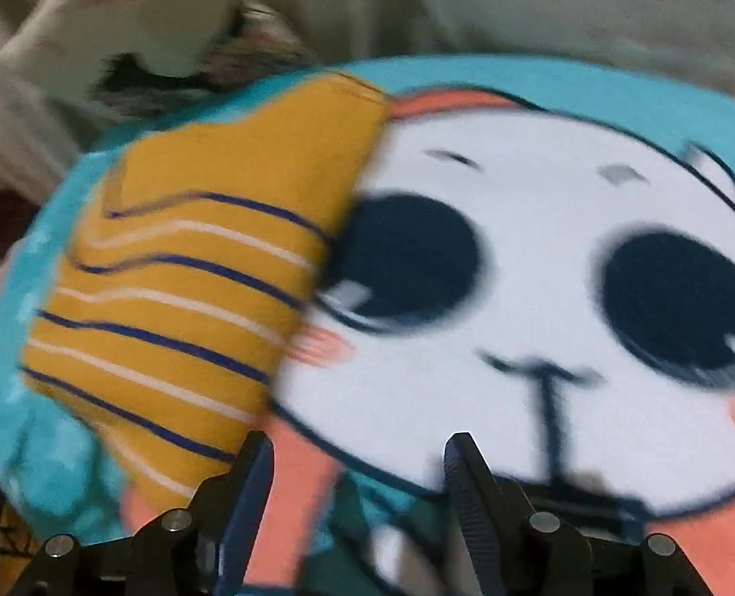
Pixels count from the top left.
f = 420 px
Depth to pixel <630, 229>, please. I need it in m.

The depth is 0.194m.

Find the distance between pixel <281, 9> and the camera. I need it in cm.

Pixel <281, 9> sits about 36.4cm away.

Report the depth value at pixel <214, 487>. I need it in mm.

It's 83mm away.

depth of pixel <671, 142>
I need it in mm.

Close to 214mm.

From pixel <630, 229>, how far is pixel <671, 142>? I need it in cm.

approx 9.7cm

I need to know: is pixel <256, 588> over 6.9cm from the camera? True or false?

True

